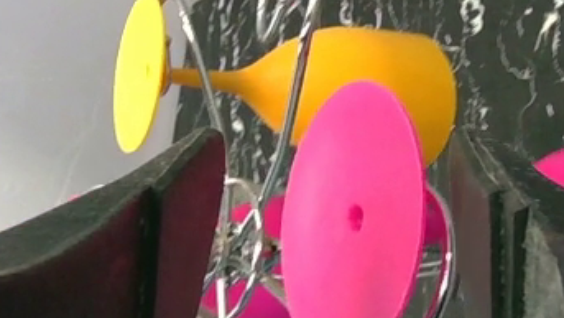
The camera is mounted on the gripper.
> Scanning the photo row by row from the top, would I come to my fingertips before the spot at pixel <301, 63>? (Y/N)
N
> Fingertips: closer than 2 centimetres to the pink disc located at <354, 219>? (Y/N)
N
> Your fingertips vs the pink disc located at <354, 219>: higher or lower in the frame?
higher
